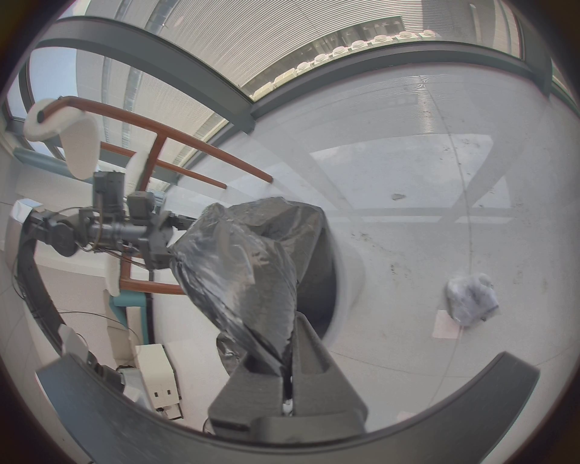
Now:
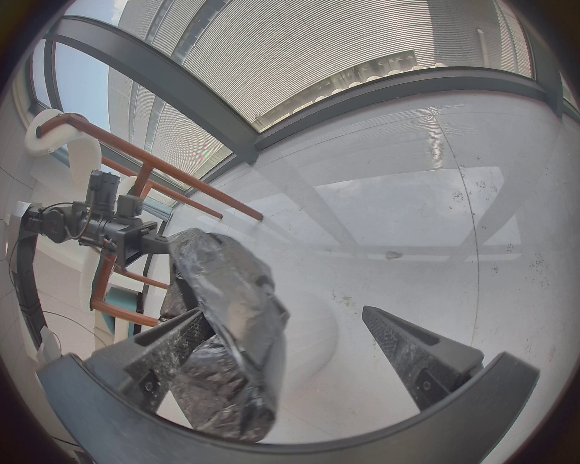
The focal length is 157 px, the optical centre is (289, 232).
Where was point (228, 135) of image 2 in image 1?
[224, 105]
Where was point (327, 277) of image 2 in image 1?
[340, 221]
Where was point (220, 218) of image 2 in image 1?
[222, 190]
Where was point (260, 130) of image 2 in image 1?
[254, 99]
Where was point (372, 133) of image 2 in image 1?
[366, 99]
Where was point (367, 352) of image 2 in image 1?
[383, 277]
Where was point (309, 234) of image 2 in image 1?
[319, 188]
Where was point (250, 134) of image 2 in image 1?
[245, 103]
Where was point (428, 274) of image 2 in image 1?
[424, 209]
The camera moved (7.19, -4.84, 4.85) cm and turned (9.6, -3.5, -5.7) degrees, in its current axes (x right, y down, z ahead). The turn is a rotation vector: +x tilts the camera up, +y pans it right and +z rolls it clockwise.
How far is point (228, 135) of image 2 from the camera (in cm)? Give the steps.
Same point in image 1: (224, 105)
Lens distortion: too large to triangulate
Depth ~ 65.6 cm
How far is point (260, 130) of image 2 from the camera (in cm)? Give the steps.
Same point in image 1: (254, 99)
Lens distortion: too large to triangulate
Depth ~ 78.9 cm
